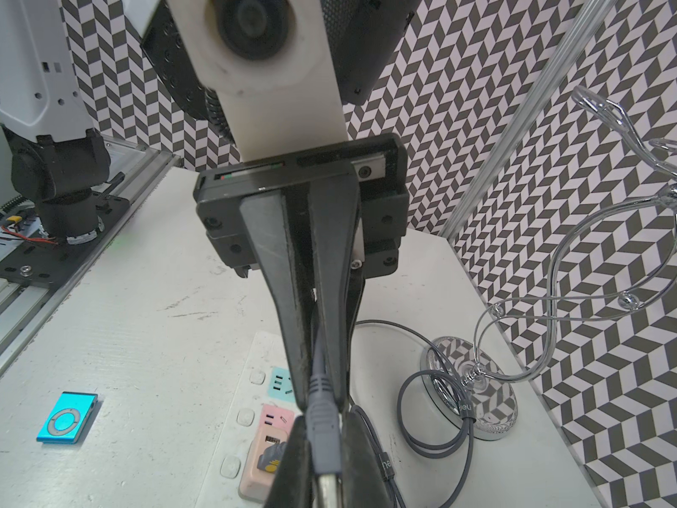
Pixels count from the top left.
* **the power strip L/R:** Left.
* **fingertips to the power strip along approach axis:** 18 cm.
